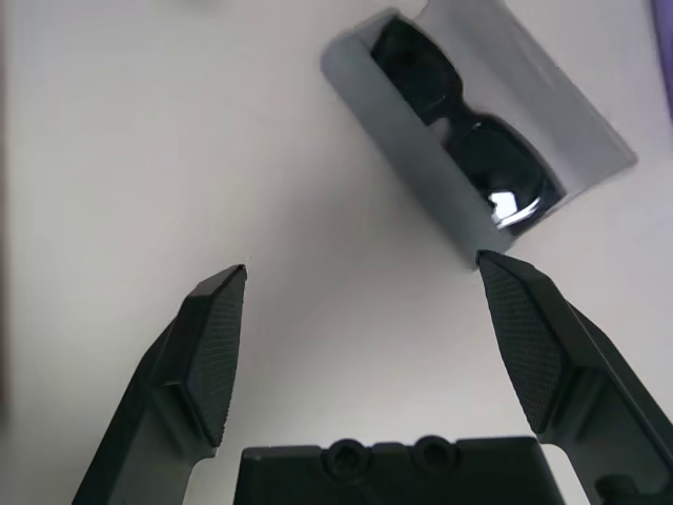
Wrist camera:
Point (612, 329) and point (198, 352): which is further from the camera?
point (612, 329)
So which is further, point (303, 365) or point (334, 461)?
point (303, 365)
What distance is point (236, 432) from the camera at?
approx. 21.9 cm
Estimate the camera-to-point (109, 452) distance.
approx. 6.8 cm
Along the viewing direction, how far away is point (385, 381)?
approx. 22.6 cm
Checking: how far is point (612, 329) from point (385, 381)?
approx. 13.2 cm
